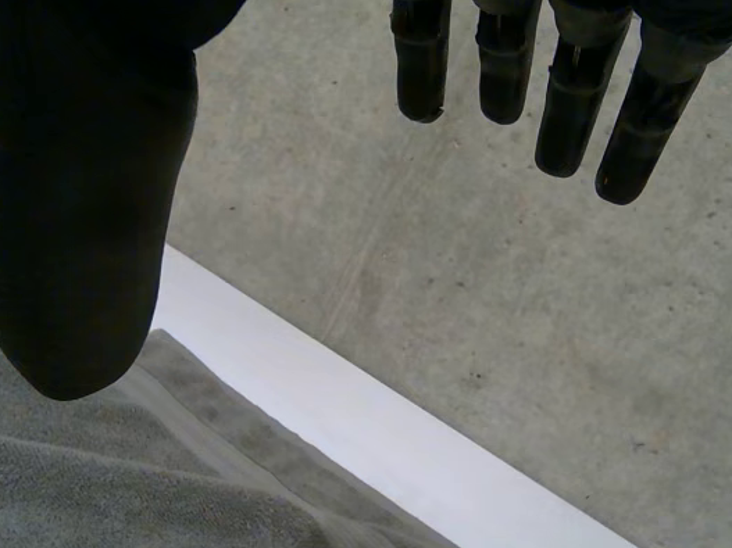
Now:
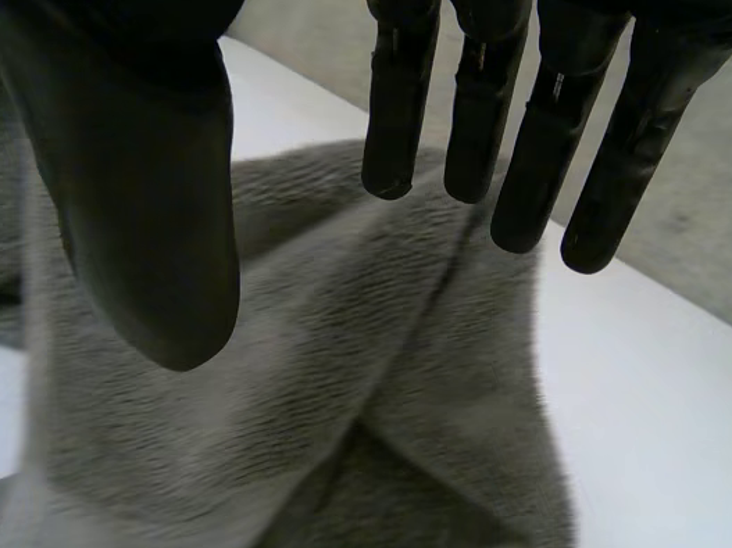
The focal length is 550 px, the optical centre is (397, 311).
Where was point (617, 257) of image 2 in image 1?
[426, 410]
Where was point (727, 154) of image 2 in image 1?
[511, 322]
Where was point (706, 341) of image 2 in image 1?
[500, 499]
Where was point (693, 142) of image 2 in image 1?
[483, 309]
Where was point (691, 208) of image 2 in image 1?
[486, 367]
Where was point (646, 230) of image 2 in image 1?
[450, 386]
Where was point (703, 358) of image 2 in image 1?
[493, 521]
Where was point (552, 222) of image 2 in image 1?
[366, 375]
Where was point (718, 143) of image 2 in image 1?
[503, 312]
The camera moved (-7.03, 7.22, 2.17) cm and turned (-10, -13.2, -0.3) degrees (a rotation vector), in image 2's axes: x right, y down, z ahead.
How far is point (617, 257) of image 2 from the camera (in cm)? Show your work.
Match in image 1: (426, 410)
Lens distortion: small
Without the rotation = (426, 410) rotated by (10, 13.2, 0.3) degrees = (555, 315)
Disparity in x = 555 - 617 = -62 px
Pixels from centre = 555 - 397 = 158 px
Depth = (focal length * move right - pixels from centre * move ahead) / disparity = (550 * (-7.03) - 158 * 2.17) / (-62) = (-3866.5 - 342.86) / (-62) = -4209.36 / (-62) = 67.9 cm
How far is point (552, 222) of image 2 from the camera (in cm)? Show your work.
Match in image 1: (366, 375)
Lens distortion: small
Without the rotation = (366, 375) rotated by (10, 13.2, 0.3) degrees = (494, 279)
Disparity in x = 494 - 552 = -58 px
Pixels from centre = 494 - 397 = 97 px
Depth = (focal length * move right - pixels from centre * move ahead) / disparity = (550 * (-7.03) - 97 * 2.17) / (-58) = (-3866.5 - 210.49) / (-58) = -4076.99 / (-58) = 70.3 cm
